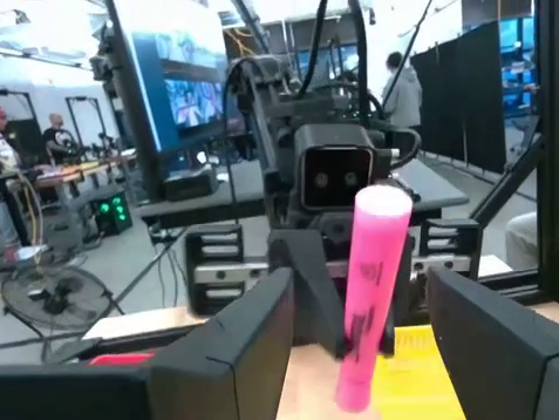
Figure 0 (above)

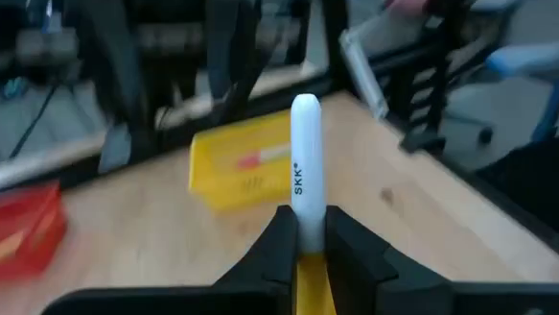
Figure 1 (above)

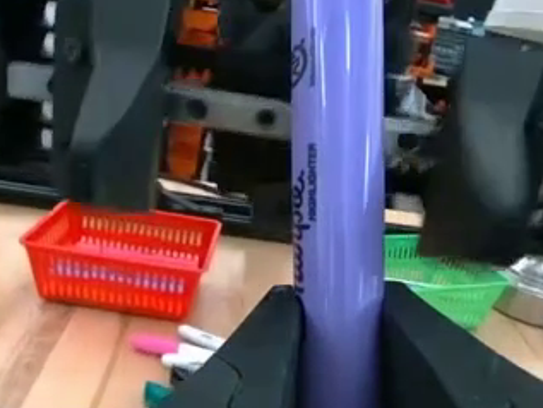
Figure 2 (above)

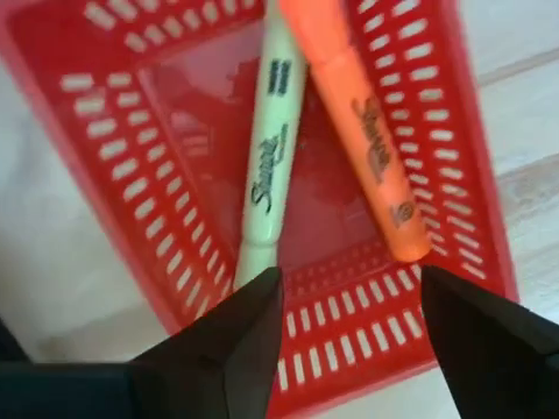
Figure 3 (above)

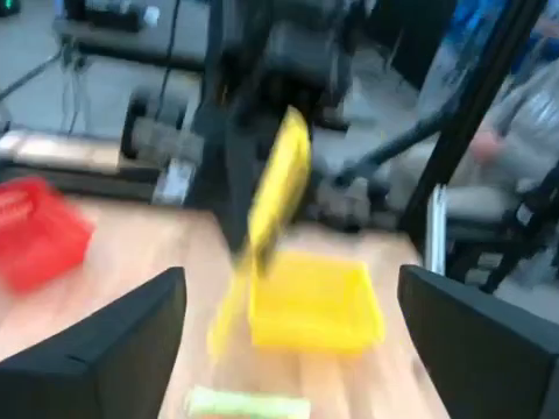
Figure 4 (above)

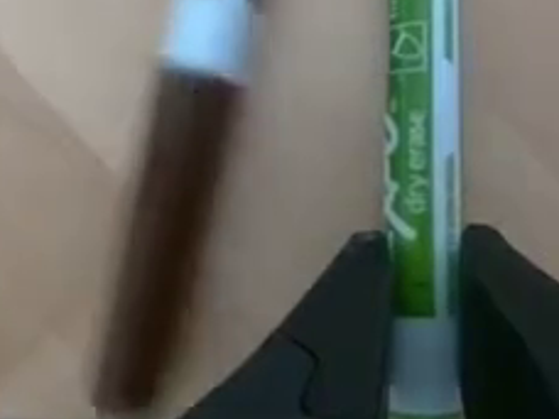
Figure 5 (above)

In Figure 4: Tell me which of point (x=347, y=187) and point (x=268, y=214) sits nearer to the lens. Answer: point (x=268, y=214)
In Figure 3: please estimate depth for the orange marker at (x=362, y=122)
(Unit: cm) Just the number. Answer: 13.6
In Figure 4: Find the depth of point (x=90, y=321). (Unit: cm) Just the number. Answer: 7.0
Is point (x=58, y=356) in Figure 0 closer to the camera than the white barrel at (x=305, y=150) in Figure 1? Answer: nope
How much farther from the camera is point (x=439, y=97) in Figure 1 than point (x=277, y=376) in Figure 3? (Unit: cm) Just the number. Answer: 49.8
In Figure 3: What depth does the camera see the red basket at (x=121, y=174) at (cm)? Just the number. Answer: 14.3
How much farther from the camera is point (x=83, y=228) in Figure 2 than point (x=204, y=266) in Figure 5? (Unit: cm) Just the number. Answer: 42.5
